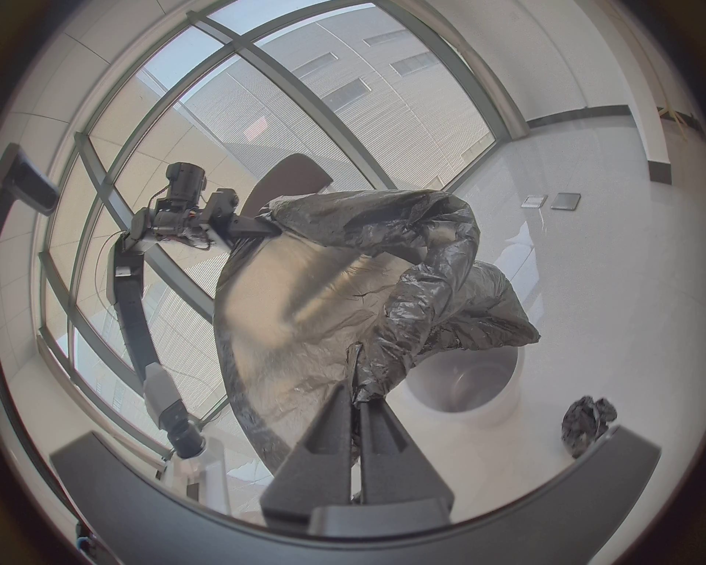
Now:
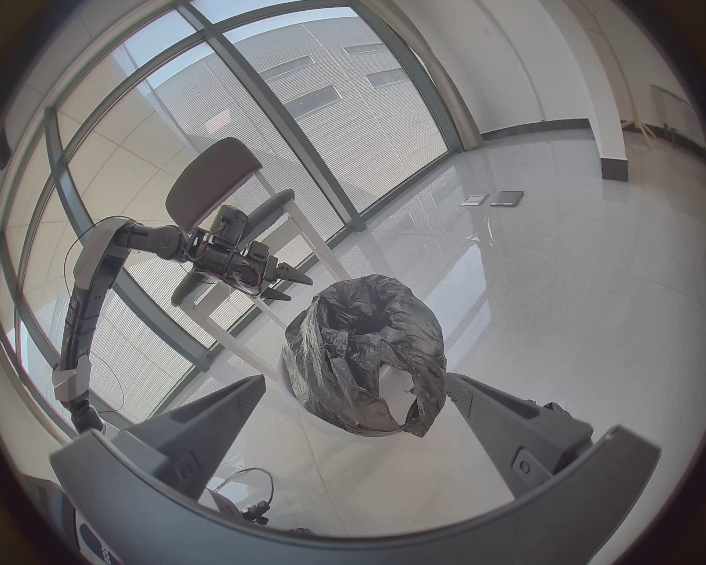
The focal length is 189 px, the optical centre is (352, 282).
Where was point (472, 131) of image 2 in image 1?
[517, 118]
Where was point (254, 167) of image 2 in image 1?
[326, 181]
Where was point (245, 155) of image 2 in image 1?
[316, 169]
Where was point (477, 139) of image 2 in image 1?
[523, 127]
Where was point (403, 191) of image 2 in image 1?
[455, 187]
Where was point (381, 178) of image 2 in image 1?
[433, 176]
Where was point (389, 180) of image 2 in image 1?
[441, 177]
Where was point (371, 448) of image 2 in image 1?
[458, 438]
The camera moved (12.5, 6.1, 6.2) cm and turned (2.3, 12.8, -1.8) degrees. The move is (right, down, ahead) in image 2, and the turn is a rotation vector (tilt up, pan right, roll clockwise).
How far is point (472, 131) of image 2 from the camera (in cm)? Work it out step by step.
In image 1: (517, 118)
Lens distortion: too large to triangulate
Estimated depth ≈ 131.3 cm
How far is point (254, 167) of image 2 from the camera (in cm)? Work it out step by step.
In image 1: (326, 181)
Lens distortion: too large to triangulate
Estimated depth ≈ 58.1 cm
